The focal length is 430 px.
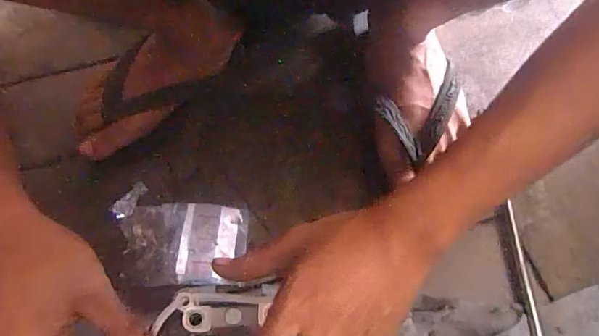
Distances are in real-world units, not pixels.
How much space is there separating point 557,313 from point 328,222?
0.238 m

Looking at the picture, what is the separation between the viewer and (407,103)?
0.397 meters

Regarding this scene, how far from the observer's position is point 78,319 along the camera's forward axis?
25.7cm

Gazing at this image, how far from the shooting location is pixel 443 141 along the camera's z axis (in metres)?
0.400

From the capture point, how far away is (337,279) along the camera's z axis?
0.247 metres

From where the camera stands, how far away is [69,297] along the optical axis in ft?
0.853

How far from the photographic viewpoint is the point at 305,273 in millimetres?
249

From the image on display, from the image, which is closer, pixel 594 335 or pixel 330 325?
pixel 330 325

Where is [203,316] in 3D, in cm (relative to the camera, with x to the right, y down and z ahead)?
(-6.3, 9.7, 28.2)

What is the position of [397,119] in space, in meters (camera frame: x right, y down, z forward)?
(0.090, -0.045, 0.395)

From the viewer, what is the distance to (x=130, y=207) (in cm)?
40.3

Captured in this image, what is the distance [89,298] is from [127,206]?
5.80 inches

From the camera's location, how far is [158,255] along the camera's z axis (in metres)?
0.391

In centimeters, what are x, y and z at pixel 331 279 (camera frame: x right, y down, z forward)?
(1.8, 6.4, 24.7)

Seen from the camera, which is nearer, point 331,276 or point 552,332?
point 331,276

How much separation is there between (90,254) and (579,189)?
436 mm

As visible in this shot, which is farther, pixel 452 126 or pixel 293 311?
pixel 452 126

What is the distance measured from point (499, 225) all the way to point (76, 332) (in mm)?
347

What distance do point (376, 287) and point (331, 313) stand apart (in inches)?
1.22

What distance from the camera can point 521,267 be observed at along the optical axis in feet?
1.244

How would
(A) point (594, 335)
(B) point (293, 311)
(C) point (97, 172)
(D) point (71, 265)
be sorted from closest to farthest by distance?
(B) point (293, 311), (D) point (71, 265), (A) point (594, 335), (C) point (97, 172)

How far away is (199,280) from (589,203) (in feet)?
1.237

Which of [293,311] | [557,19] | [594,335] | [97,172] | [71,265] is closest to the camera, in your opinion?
[293,311]
